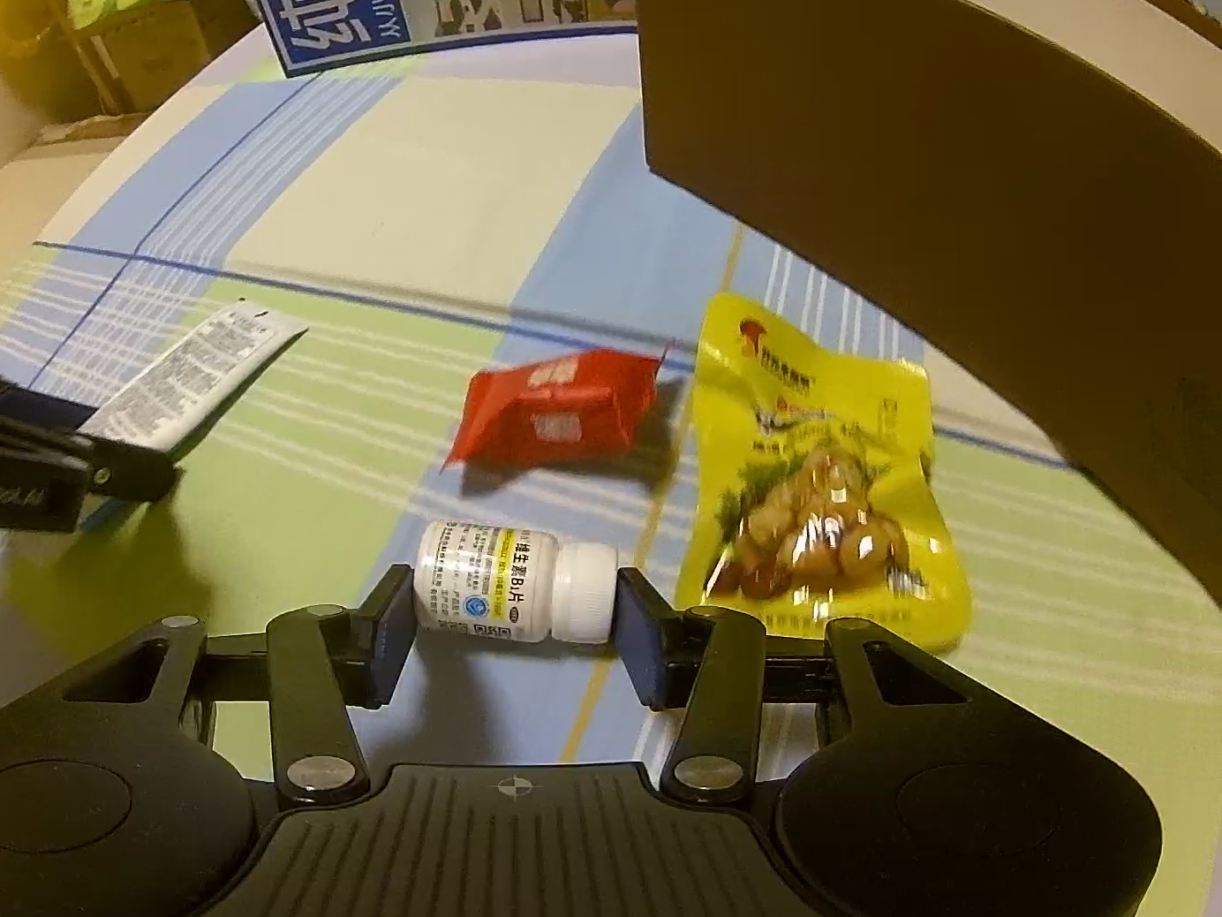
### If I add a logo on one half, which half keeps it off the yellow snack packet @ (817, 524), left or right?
Left

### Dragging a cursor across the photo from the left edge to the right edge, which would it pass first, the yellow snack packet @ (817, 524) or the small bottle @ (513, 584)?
The small bottle

